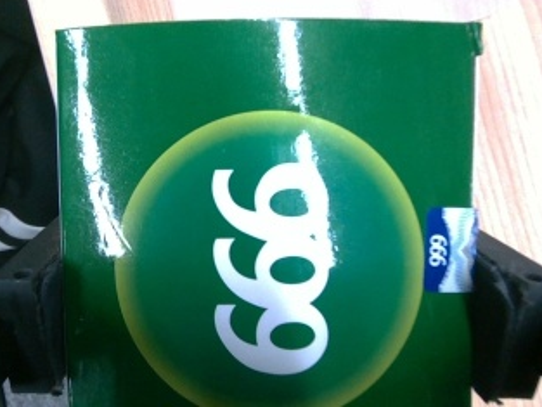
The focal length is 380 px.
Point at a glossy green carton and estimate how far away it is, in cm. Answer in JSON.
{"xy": [267, 135], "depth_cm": 6.6}
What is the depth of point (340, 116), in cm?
6.6
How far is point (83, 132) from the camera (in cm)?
6.7
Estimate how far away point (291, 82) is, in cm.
6.5
